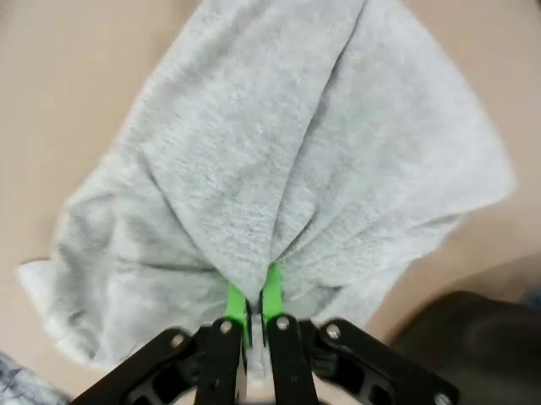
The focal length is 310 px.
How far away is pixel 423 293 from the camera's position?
21.2 cm

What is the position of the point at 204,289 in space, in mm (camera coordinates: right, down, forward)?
(-34, 41, 153)

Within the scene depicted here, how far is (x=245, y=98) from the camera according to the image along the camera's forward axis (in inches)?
4.91

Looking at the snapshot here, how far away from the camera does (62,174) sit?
154 millimetres

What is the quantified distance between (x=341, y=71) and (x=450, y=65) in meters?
0.06

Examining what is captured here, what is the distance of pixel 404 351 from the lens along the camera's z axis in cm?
21.2

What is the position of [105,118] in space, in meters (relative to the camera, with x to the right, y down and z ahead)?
(-0.086, -0.048, 0.141)

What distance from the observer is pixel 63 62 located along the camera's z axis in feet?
0.41

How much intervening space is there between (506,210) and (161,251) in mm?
235

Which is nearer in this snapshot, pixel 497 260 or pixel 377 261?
pixel 377 261

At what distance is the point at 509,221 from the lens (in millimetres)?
186

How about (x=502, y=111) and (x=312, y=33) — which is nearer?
(x=312, y=33)

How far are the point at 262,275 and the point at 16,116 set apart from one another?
6.79 inches

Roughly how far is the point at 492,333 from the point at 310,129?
0.19 meters

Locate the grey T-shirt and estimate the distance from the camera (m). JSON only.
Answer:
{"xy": [278, 170], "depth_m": 0.135}

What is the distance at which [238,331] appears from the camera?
4.09 inches

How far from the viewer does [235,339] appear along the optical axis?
0.10 metres

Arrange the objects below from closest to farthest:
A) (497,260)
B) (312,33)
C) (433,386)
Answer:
(433,386), (312,33), (497,260)
